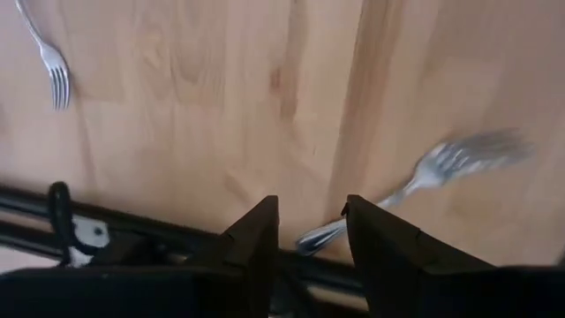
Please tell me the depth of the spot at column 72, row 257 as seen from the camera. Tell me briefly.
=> About 29.4 centimetres from the camera.
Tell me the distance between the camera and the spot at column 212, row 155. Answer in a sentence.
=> It's roughly 25.4 centimetres from the lens.
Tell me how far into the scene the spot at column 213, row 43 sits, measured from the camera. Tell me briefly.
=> 21.7 centimetres or so.
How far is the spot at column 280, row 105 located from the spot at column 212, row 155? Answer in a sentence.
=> I'd say 7.8 centimetres.
